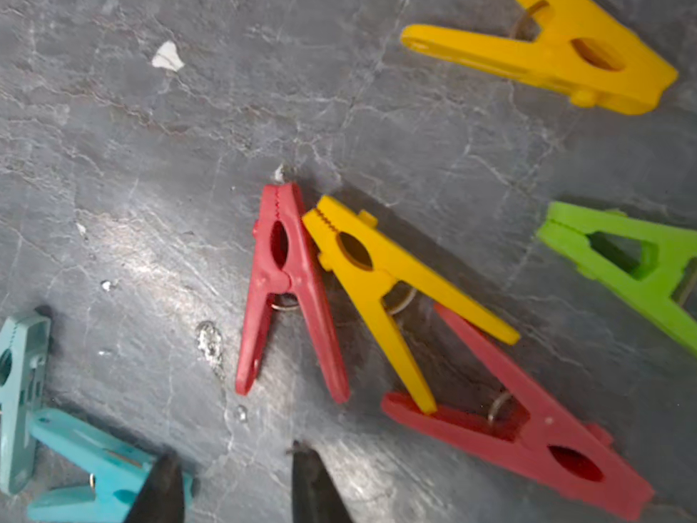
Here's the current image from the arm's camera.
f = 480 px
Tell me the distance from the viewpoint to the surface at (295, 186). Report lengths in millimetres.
129 mm
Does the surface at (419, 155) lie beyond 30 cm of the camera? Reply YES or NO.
NO
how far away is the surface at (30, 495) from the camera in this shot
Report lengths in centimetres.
15.3 cm
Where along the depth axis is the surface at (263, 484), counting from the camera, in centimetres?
14.6 cm
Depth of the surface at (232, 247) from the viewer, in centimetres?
13.9 cm
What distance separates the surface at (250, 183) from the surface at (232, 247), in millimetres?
18 mm
